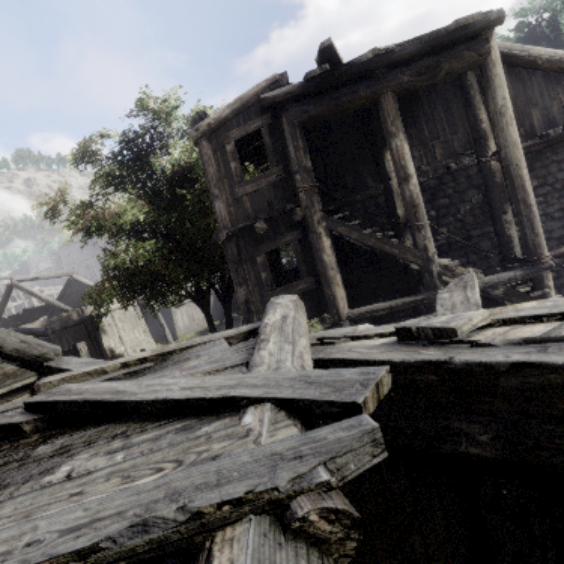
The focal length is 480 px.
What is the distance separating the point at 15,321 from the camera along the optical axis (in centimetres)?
3130

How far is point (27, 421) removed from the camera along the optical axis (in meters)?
3.00

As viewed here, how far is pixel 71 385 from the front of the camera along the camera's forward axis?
3391 mm

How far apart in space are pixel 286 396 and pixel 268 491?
2.63ft

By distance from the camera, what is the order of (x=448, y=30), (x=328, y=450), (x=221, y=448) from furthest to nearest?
1. (x=448, y=30)
2. (x=221, y=448)
3. (x=328, y=450)

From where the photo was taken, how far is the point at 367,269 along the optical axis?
14589mm

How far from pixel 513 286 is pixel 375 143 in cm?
525

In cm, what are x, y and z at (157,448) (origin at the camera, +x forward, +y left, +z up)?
(203, 56, -75)

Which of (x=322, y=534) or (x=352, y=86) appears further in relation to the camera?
(x=352, y=86)

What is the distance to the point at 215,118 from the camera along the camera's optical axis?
1253 centimetres

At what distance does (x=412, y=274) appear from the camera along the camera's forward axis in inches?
567

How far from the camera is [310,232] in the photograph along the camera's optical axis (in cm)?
1241

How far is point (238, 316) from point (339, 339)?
34.4 m

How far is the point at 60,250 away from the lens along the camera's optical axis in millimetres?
70404

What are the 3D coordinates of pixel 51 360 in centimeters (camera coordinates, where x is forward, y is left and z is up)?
(722, 369, -125)

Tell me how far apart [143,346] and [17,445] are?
2944 centimetres

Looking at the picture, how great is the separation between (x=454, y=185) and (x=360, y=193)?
98.0 inches

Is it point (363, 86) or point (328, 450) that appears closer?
point (328, 450)

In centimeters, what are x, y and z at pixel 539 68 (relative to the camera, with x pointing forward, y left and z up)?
(1417, -636, 520)

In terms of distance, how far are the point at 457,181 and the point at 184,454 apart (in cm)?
1389

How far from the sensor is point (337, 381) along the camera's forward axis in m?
2.25

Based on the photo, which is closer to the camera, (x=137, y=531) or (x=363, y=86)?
(x=137, y=531)

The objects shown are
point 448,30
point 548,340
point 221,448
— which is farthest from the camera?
point 448,30
